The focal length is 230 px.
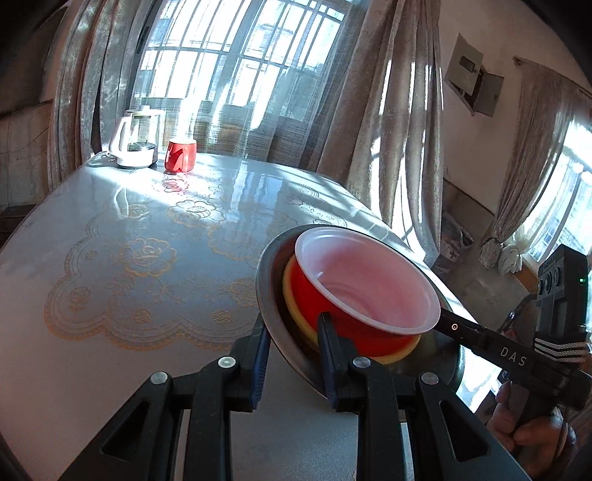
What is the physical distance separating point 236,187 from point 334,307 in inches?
20.27

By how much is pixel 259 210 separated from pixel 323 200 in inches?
10.02

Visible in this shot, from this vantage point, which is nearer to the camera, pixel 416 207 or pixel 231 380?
pixel 231 380

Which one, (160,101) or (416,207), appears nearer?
(160,101)

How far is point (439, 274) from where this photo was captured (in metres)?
1.882

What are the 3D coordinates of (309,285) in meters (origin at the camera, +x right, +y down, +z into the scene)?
(0.008, 0.015, 0.122)

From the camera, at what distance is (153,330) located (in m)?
0.197

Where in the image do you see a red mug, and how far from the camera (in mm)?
[181, 155], 490 mm

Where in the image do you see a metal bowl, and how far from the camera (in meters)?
(268, 281), 0.128 meters

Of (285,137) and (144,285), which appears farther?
(285,137)

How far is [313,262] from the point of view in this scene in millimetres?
171

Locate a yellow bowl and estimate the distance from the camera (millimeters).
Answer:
(296, 314), 120 millimeters

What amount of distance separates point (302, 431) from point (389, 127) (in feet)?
3.764

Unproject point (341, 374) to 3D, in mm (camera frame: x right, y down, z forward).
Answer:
(17, 42, 73)

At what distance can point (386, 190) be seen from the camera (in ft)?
3.357

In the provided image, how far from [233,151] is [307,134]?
390 millimetres

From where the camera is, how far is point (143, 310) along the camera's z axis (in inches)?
8.24

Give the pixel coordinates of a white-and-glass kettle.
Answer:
(135, 139)

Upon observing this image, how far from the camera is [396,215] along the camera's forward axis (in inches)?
44.75

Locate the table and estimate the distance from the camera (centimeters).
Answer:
(111, 259), 24.2 centimeters

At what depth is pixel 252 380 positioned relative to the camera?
7.2 centimetres

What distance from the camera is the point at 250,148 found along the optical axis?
101.2cm
